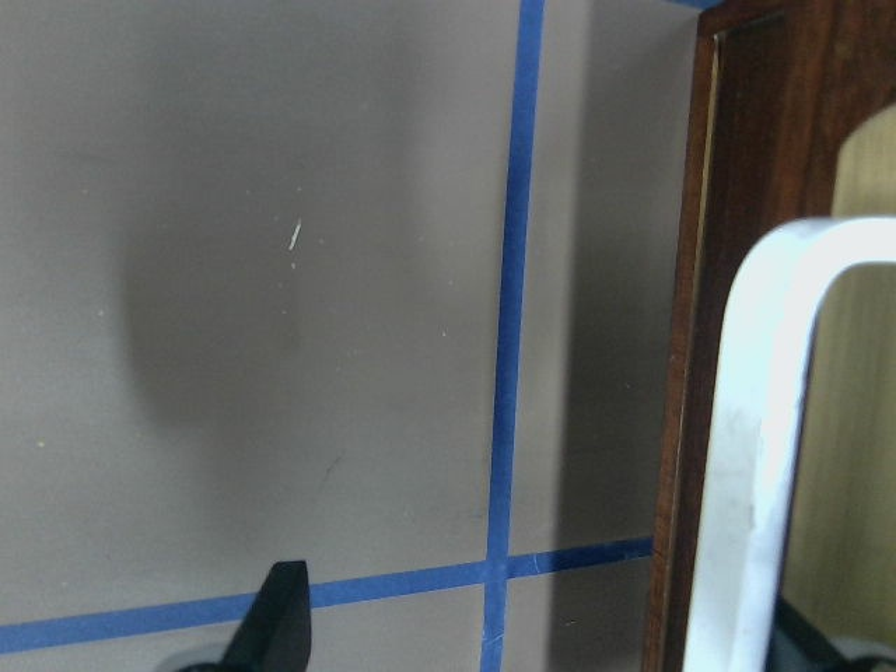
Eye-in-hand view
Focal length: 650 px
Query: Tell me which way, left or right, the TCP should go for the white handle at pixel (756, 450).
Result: Right.
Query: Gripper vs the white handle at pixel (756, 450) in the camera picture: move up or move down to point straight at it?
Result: Up.
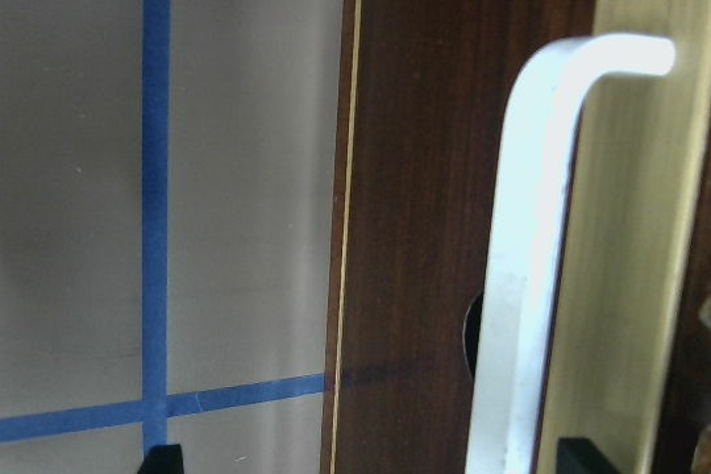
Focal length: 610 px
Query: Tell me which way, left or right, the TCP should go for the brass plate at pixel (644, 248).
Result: Right.
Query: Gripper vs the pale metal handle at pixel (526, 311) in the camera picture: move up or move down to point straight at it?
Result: Up.
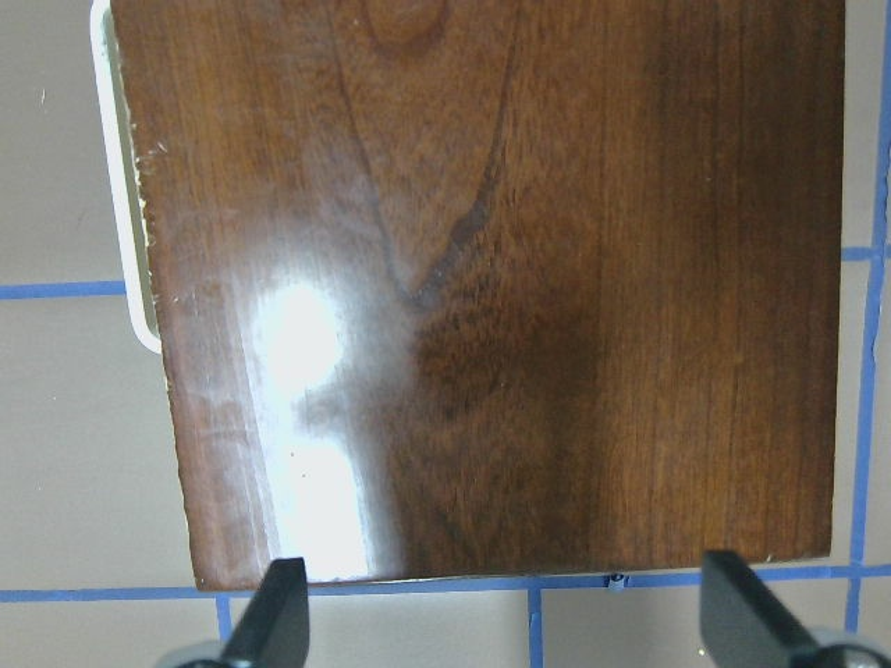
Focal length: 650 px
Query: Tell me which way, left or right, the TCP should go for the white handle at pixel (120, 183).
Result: Left.
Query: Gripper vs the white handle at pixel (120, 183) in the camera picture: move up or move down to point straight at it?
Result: Up.
